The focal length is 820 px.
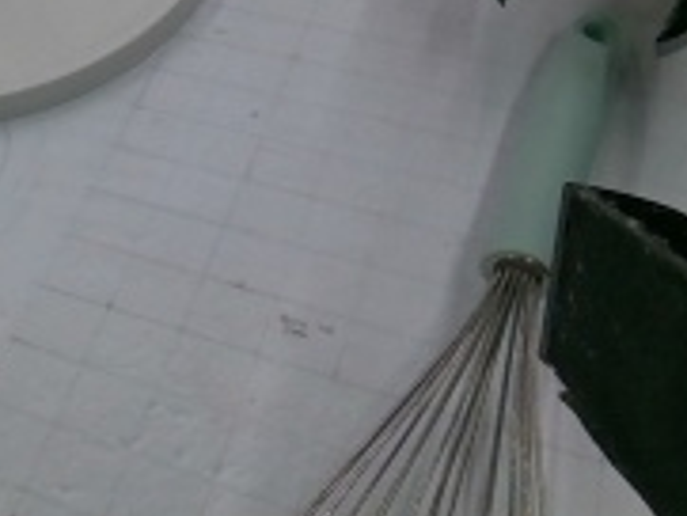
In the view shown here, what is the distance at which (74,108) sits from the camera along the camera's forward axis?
28.4 cm

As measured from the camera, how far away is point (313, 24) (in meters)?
0.315

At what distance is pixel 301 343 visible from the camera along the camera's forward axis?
24.7 cm

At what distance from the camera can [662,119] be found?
305mm

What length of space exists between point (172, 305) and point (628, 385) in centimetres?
17.7

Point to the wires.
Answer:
(438, 495)

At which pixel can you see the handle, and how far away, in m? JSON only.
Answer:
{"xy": [552, 146], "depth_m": 0.270}

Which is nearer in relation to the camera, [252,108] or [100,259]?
[100,259]

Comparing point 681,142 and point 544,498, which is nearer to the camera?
point 544,498

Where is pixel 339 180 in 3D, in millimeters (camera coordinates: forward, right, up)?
(279, -2, 26)

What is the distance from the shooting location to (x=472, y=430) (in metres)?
0.239

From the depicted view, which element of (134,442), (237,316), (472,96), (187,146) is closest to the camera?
(134,442)

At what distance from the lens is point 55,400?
23.0cm

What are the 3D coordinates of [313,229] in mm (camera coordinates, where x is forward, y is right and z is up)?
(268, -10, 9)

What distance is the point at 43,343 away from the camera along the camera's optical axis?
23.8 centimetres

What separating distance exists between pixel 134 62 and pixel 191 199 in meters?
0.066

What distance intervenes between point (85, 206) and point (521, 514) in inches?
6.18

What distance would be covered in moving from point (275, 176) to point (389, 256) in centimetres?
4.6

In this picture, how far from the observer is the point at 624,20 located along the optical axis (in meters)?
0.329
